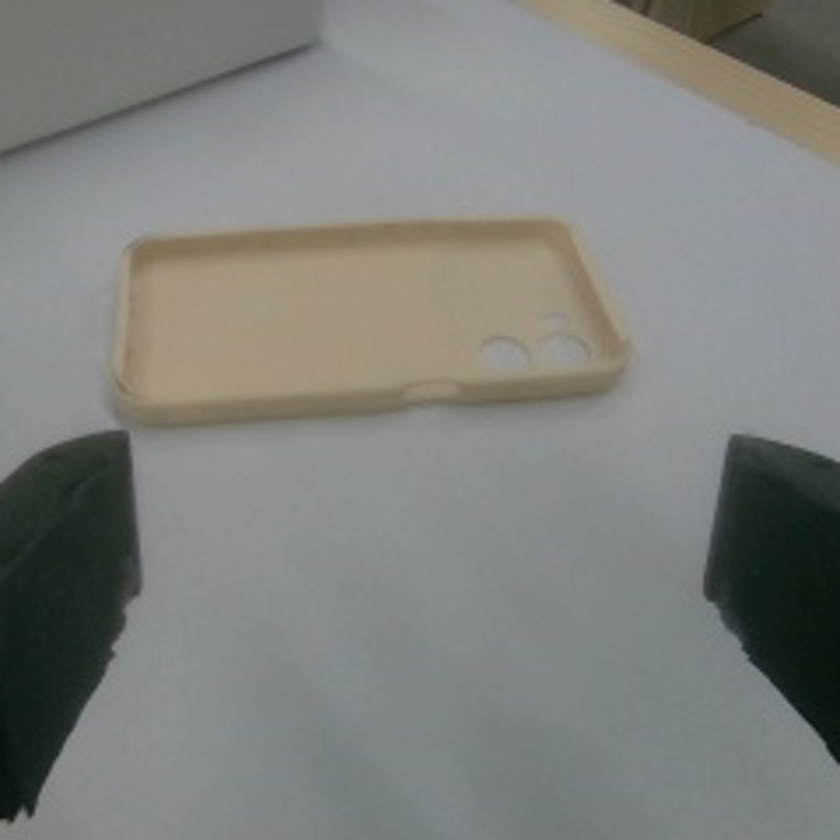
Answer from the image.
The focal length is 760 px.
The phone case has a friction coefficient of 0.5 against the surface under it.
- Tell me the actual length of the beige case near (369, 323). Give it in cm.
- I make the beige case near (369, 323) about 17.0 cm.
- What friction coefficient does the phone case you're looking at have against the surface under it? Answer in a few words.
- 0.5
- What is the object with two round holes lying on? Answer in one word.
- Table
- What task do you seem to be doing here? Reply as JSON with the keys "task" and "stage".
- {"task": "picking up or handling a phone case", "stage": "gripper open, not holding the case"}
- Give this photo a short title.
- Phone case before an open gripper
